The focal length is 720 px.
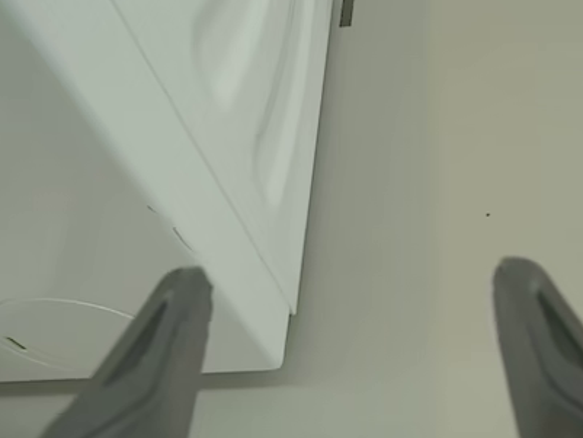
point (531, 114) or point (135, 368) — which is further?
point (531, 114)

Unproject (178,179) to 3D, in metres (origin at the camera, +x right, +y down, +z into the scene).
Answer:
(-0.051, -0.018, 0.332)

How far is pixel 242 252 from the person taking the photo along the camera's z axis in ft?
1.302

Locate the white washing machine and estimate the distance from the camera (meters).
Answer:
(6, 32), 0.241 meters

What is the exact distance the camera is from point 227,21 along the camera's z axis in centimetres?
40.1

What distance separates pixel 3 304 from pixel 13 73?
19.1 cm

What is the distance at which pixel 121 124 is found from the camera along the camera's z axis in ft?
0.947

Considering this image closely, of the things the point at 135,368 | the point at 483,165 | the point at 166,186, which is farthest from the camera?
the point at 483,165

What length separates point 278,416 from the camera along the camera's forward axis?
0.461 meters

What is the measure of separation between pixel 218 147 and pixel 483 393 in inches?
8.42

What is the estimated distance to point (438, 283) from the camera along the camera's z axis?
480 mm

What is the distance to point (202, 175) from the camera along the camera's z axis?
357 millimetres

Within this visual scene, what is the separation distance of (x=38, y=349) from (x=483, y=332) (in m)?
0.275

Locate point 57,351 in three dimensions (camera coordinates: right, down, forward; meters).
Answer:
(-0.142, 0.081, 0.457)

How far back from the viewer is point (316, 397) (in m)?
0.460

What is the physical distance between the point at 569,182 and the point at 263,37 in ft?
0.772

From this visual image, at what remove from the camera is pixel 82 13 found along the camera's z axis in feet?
0.879

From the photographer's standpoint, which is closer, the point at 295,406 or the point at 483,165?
the point at 295,406
